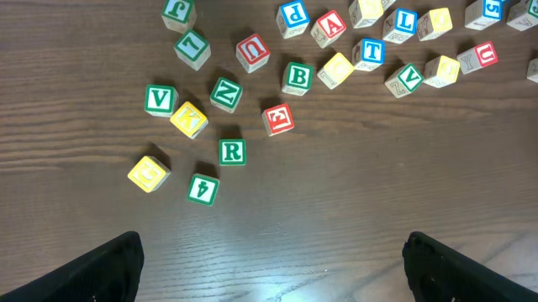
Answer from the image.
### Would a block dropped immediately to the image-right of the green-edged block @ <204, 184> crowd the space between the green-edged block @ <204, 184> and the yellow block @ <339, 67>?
Yes

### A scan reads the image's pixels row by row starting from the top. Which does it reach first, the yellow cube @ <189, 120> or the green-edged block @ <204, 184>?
The yellow cube

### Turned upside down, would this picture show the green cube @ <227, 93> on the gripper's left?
No

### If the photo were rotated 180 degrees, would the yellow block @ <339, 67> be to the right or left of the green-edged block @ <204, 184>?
Left

